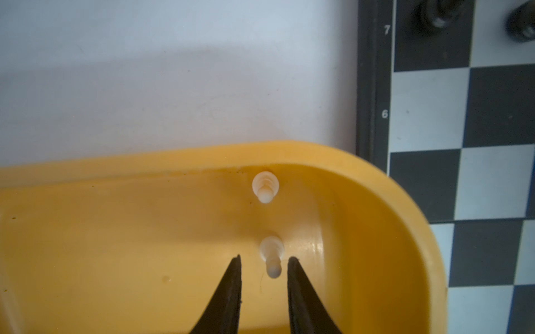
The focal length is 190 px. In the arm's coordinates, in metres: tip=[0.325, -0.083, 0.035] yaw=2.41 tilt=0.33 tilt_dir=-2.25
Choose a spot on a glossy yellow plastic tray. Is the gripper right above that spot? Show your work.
Glossy yellow plastic tray: at (123, 233)
Spot straight below the gripper: (263, 245)
Error right in the picture ≈ -0.090 m
Error up in the picture ≈ 0.006 m
Picture right, in the arm's axes = (cos(yaw), sin(yaw)) = (cos(2.41), sin(2.41)) = (-0.744, 0.668)
Picture up, in the arm's axes = (-sin(yaw), cos(yaw)) = (-0.668, -0.744)
Move = error right × picture right + error up × picture up = -0.090 × (-0.744, 0.668) + 0.006 × (-0.668, -0.744) = (0.063, -0.065) m
Goal = tip + move = (0.325, -0.083) + (0.063, -0.065) = (0.388, -0.148) m
Length of the move = √(0.063² + (-0.065)²) = 0.091 m
Lined up (within 0.02 m)? 0.091 ≥ 0.02, so no
